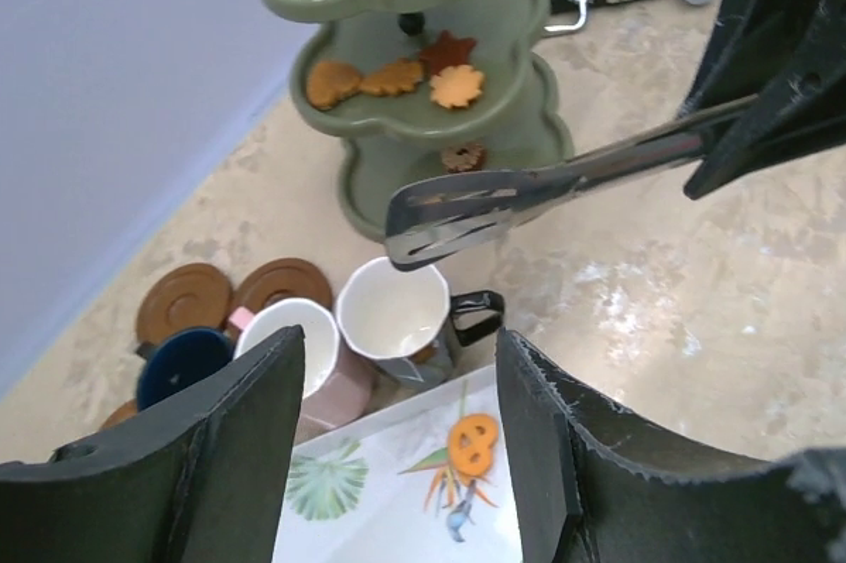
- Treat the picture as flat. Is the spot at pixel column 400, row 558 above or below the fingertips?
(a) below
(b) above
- (a)
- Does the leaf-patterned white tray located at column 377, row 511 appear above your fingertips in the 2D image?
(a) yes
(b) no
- (b)
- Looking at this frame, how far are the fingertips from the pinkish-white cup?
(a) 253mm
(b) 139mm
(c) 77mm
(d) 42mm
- (a)
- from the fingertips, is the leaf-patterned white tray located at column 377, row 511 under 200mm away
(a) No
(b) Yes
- (a)
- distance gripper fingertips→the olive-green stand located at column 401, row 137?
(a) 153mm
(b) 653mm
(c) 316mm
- (c)
